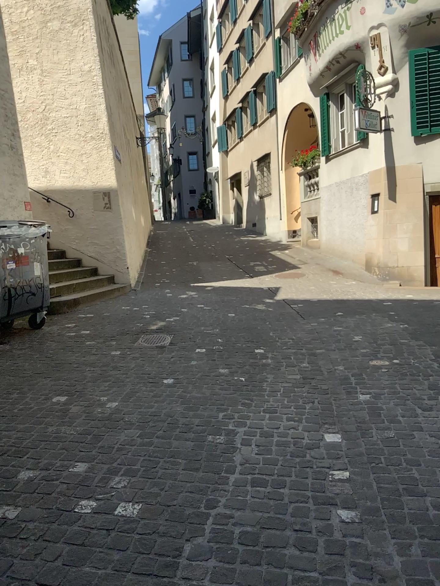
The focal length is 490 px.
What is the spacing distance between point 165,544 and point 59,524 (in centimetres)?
50

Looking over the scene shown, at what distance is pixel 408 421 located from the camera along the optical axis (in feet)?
9.86

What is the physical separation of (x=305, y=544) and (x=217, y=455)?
0.83m

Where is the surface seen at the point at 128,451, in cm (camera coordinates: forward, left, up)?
(276, 52, -90)

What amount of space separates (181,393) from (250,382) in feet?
1.93

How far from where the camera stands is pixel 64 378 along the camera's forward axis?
4098 millimetres

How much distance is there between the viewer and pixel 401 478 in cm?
240

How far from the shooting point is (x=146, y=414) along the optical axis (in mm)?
3279

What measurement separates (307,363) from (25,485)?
2630mm

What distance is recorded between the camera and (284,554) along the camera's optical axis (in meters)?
1.91

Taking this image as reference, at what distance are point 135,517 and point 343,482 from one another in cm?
100

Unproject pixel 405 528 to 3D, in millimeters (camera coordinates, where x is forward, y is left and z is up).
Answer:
(2027, -765, -984)

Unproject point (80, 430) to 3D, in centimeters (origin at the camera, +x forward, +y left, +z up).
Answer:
(305, 88, -87)

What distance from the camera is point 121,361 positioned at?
453cm

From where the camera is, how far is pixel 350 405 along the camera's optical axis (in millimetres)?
3346

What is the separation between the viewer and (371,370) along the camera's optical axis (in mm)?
4062

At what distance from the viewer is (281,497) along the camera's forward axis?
229 cm
